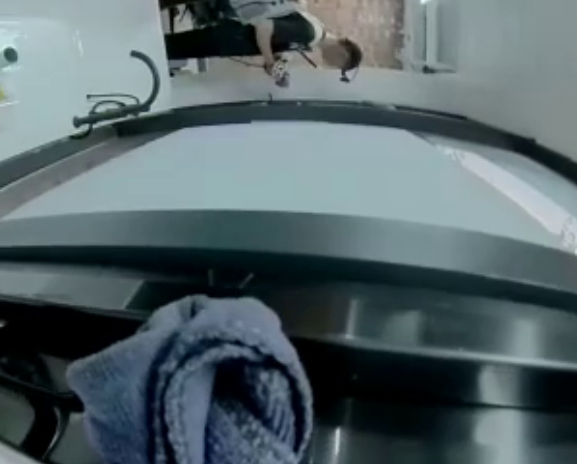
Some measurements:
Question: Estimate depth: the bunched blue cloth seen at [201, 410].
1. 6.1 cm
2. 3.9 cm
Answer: 1

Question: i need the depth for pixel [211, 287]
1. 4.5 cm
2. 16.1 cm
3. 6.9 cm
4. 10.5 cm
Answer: 2

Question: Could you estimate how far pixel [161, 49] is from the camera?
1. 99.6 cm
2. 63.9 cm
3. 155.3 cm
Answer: 3

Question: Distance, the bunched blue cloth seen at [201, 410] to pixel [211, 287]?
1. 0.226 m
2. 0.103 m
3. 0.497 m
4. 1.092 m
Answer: 2

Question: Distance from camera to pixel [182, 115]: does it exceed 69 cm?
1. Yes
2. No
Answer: 1

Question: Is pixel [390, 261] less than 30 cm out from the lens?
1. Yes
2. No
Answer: 1

